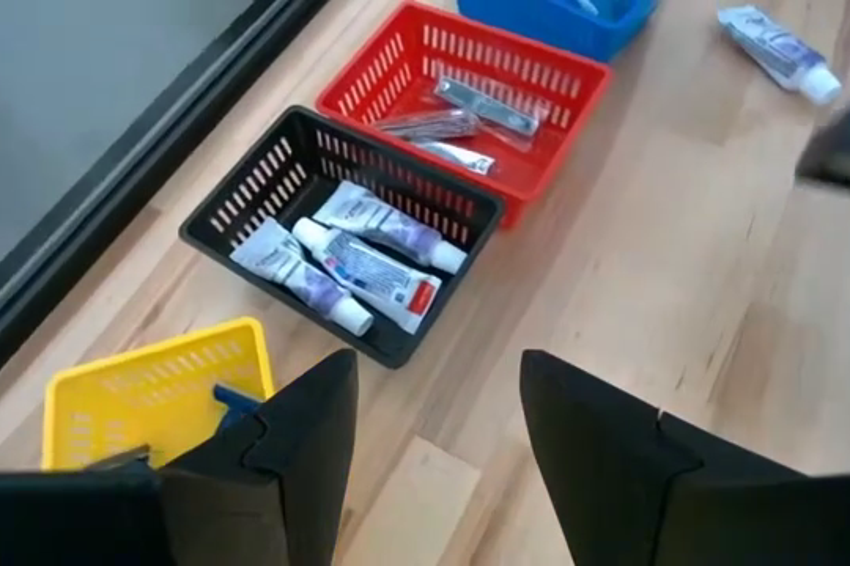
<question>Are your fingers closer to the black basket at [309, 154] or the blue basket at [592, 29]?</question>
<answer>the black basket</answer>
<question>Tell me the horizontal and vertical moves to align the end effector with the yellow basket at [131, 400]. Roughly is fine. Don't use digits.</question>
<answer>left by six inches, then down by four inches</answer>
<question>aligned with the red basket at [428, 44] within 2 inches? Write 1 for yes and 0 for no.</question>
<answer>0</answer>
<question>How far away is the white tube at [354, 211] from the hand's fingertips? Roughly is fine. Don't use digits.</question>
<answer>nine inches</answer>
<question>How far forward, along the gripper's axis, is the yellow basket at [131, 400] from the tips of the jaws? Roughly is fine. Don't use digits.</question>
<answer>six inches</answer>
